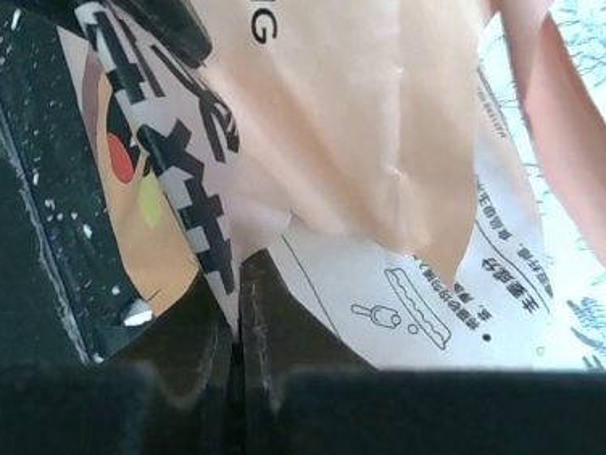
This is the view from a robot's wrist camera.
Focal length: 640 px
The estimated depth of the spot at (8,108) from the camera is 28 centimetres.
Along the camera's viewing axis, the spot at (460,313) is 16 centimetres out.
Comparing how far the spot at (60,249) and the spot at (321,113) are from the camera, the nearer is the spot at (321,113).
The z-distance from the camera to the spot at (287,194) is 13 centimetres.
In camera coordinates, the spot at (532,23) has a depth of 11 centimetres.
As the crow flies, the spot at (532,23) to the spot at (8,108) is 25 centimetres.
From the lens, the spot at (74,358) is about 29 centimetres away.
